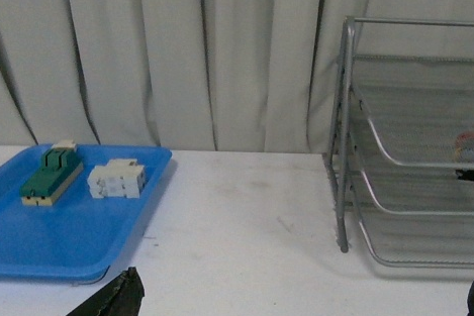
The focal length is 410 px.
<question>How far from the camera would you say the white block is? No need to be exact.</question>
<answer>24 in</answer>
<question>Quick one: is the white block under 5 in wide?</question>
<answer>yes</answer>
<question>Depth estimate for the green-and-cream terminal strip, please. No need to be exact.</question>
<answer>25 in</answer>
